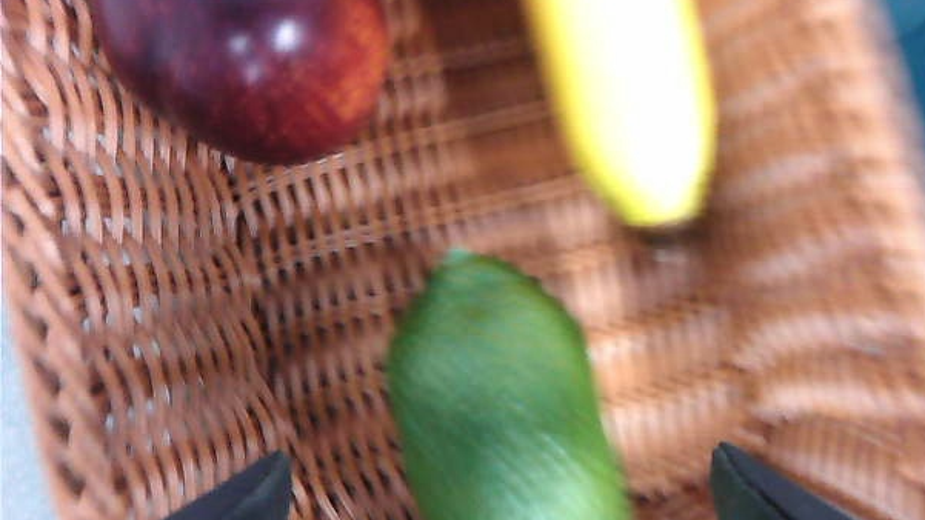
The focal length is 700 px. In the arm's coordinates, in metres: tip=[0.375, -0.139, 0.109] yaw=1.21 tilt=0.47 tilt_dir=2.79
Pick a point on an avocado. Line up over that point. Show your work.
Avocado: at (505, 436)
Going straight down, the gripper lands at: (509, 453)
Error right in the picture ≈ 0.000 m
Error up in the picture ≈ 0.003 m
Picture right, in the arm's axes = (cos(yaw), sin(yaw)) = (cos(1.21), sin(1.21)) = (0.353, 0.936)
Picture up, in the arm's axes = (-sin(yaw), cos(yaw)) = (-0.936, 0.353)
Move = error right × picture right + error up × picture up = 0.000 × (0.353, 0.936) + 0.003 × (-0.936, 0.353) = (-0.003, 0.001) m
Goal = tip + move = (0.375, -0.139) + (-0.003, 0.001) = (0.372, -0.138) m
Distance to move = √((-0.003)² + 0.001²) = 0.003 m
Lined up before moving (within 0.02 m)? 0.003 < 0.02, so yes
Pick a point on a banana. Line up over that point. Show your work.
Banana: at (616, 62)
Going straight down, the gripper lands at: (509, 453)
Error right in the picture ≈ 0.027 m
Error up in the picture ≈ 0.090 m
Picture right, in the arm's axes = (cos(yaw), sin(yaw)) = (cos(1.21), sin(1.21)) = (0.353, 0.936)
Picture up, in the arm's axes = (-sin(yaw), cos(yaw)) = (-0.936, 0.353)
Move = error right × picture right + error up × picture up = 0.027 × (0.353, 0.936) + 0.090 × (-0.936, 0.353) = (-0.075, 0.057) m
Goal = tip + move = (0.375, -0.139) + (-0.075, 0.057) = (0.300, -0.082) m
Distance to move = √((-0.075)² + 0.057²) = 0.094 m
Lined up before moving (within 0.02 m)? 0.094 ≥ 0.02, so no
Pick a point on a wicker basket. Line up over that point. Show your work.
Wicker basket: at (154, 360)
Going straight down, the gripper lands at: (509, 453)
Error right in the picture ≈ -0.082 m
Error up in the picture ≈ 0.021 m
Picture right, in the arm's axes = (cos(yaw), sin(yaw)) = (cos(1.21), sin(1.21)) = (0.353, 0.936)
Picture up, in the arm's axes = (-sin(yaw), cos(yaw)) = (-0.936, 0.353)
Move = error right × picture right + error up × picture up = -0.082 × (0.353, 0.936) + 0.021 × (-0.936, 0.353) = (-0.049, -0.069) m
Goal = tip + move = (0.375, -0.139) + (-0.049, -0.069) = (0.326, -0.208) m
Distance to move = √((-0.049)² + (-0.069)²) = 0.085 m
Lined up before moving (within 0.02 m)? 0.085 ≥ 0.02, so no
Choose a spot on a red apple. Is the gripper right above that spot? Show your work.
Red apple: at (239, 39)
Going straight down, the gripper lands at: (509, 453)
Error right in the picture ≈ -0.055 m
Error up in the picture ≈ 0.086 m
Picture right, in the arm's axes = (cos(yaw), sin(yaw)) = (cos(1.21), sin(1.21)) = (0.353, 0.936)
Picture up, in the arm's axes = (-sin(yaw), cos(yaw)) = (-0.936, 0.353)
Move = error right × picture right + error up × picture up = -0.055 × (0.353, 0.936) + 0.086 × (-0.936, 0.353) = (-0.100, -0.021) m
Goal = tip + move = (0.375, -0.139) + (-0.100, -0.021) = (0.275, -0.160) m
Distance to move = √((-0.100)² + (-0.021)²) = 0.102 m
Lined up (within 0.02 m)? 0.102 ≥ 0.02, so no
